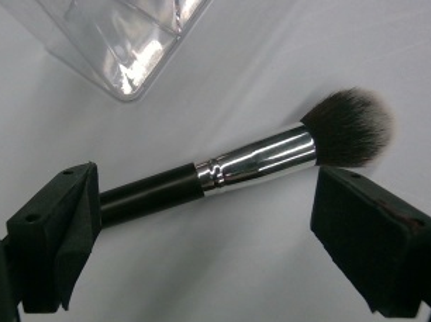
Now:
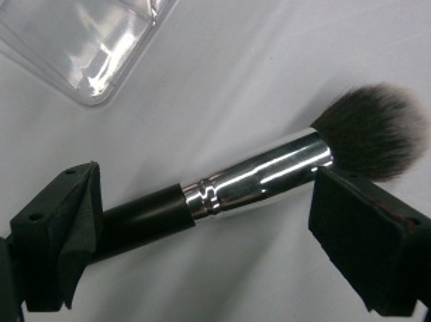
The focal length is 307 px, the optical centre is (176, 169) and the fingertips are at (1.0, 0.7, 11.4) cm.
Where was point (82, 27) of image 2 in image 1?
[119, 38]
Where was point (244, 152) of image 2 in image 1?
[247, 139]
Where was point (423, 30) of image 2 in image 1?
[399, 47]
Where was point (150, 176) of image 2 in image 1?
[169, 157]
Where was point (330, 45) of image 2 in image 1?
[320, 58]
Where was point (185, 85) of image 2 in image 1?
[201, 86]
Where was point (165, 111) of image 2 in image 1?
[184, 107]
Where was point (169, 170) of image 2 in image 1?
[186, 153]
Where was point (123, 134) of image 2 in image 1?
[149, 124]
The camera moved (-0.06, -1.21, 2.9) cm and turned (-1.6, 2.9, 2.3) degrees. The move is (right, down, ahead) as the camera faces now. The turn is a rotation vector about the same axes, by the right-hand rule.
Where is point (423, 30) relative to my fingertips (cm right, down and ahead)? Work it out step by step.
Match in image 1: (399, 47)
Lens distortion: small
Corrected for the turn = (399, 47) rotated by (1.6, -2.9, -2.3) degrees = (373, 33)
Shift in x = 373 - 423 = -50 px
Pixels from centre = 373 - 176 = 197 px
Depth = (focal length * move right - pixels from centre * move ahead) / shift = (307 * (-0.06) - 197 * 2.9) / (-50) = (-18.42 - 571.3) / (-50) = -589.72 / (-50) = 11.8 cm
Right of the camera = (x - centre x) * depth / focal length = (423 - 176) * 11.8 / 307 = 9.5 cm
Down from the camera = (y - centre y) * depth / focal length = (30 - 169) * 11.8 / 307 = -5.3 cm
Offset = (right, down, depth) - fingertips = (9.5, -5.3, 11.8) - (1.0, 0.7, 11.4) = (8.5, -6.0, 0.4) cm
Would the fingertips close on that exact spot? no
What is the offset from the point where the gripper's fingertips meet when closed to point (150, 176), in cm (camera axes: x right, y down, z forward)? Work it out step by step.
Match in image 1: (169, 157)
Lens distortion: small
Corrected for the turn = (169, 157) rotated by (1.6, -2.9, -2.3) degrees = (153, 149)
Shift in y = 149 - 176 = -27 px
Pixels from centre = 149 - 169 = -20 px
Depth = (focal length * move down - pixels from centre * move ahead) / shift = (307 * (-1.21) - (-20) * 2.9) / (-27) = (-371.47 - (-58)) / (-27) = -313.47 / (-27) = 11.6 cm
Right of the camera = (x - centre x) * depth / focal length = (150 - 176) * 11.6 / 307 = -1.0 cm
Down from the camera = (y - centre y) * depth / focal length = (176 - 169) * 11.6 / 307 = 0.3 cm
Offset = (right, down, depth) - fingertips = (-1.0, 0.3, 11.6) - (1.0, 0.7, 11.4) = (-2.0, -0.4, 0.2) cm
Would the fingertips close on that exact spot? yes
